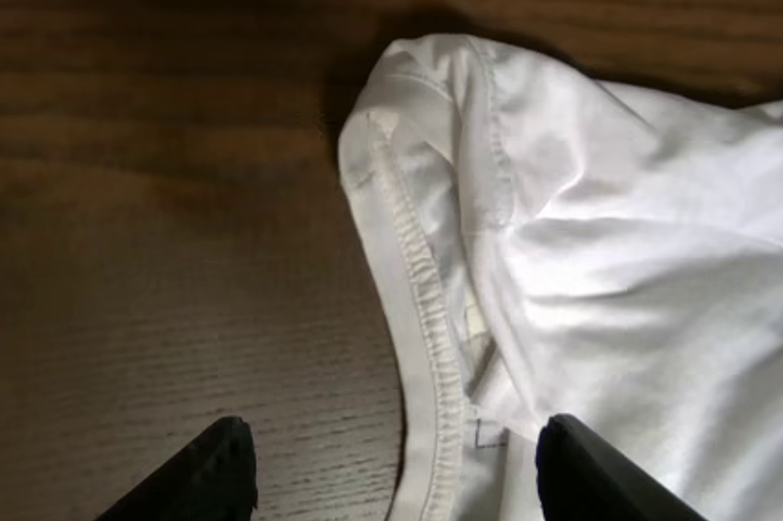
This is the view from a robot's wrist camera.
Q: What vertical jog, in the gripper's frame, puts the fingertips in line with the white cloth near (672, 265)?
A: For the arm to point straight at the white cloth near (672, 265), its up/down shift in the gripper's frame is 3.4 centimetres down.
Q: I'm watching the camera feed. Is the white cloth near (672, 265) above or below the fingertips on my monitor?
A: In the 2D image, the white cloth near (672, 265) is above the fingertips.
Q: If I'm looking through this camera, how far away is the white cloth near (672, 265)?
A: The picture puts the white cloth at a depth of 21.8 centimetres.
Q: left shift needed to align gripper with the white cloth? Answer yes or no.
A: no
